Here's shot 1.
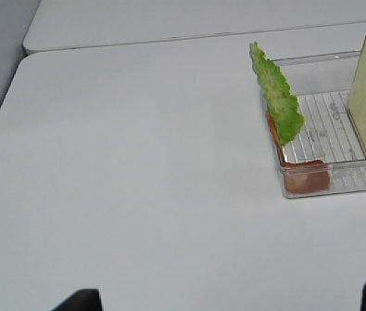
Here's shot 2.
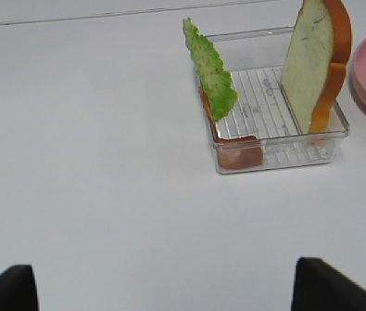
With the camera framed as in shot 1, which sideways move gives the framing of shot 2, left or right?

right

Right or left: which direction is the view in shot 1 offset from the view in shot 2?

left

